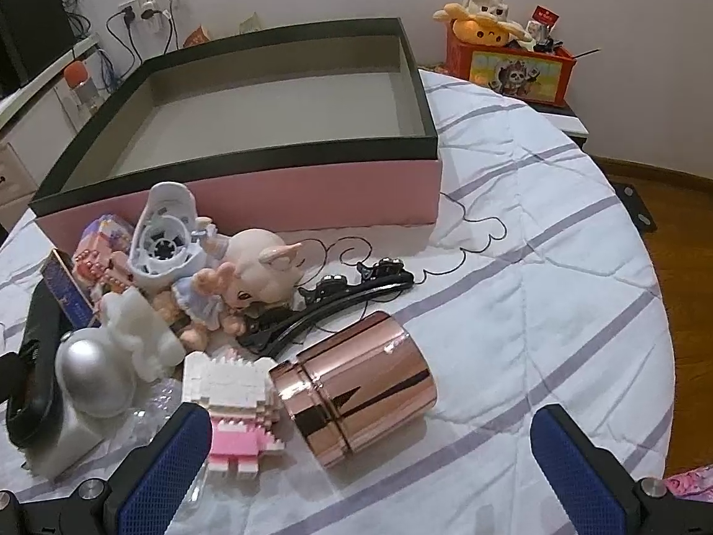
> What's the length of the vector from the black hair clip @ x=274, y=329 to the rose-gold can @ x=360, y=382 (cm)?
In the real scene, the black hair clip @ x=274, y=329 and the rose-gold can @ x=360, y=382 are separated by 6.6 cm, point to point.
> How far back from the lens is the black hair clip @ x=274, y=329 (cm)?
The camera sees the black hair clip @ x=274, y=329 at a depth of 18.0 cm.
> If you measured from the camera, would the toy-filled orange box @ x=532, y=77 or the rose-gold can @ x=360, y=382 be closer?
In this photo, of the toy-filled orange box @ x=532, y=77 and the rose-gold can @ x=360, y=382, the one closer to the camera is the rose-gold can.
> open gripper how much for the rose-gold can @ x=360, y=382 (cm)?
The rose-gold can @ x=360, y=382 has a width of 5.1 cm.
